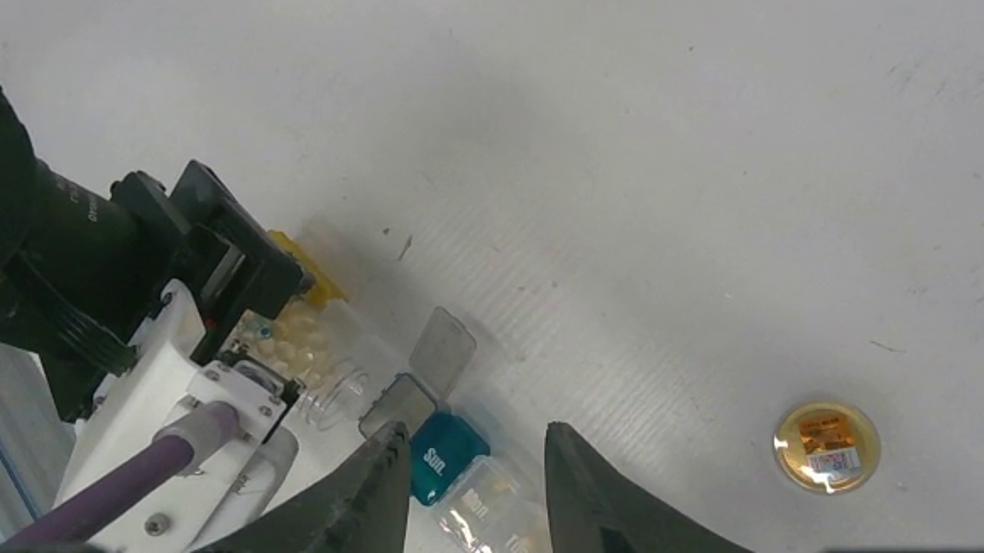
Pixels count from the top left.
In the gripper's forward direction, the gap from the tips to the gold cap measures 6 centimeters.
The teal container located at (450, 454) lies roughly 16 centimeters from the fingertips.
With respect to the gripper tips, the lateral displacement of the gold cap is 14 centimeters to the right.
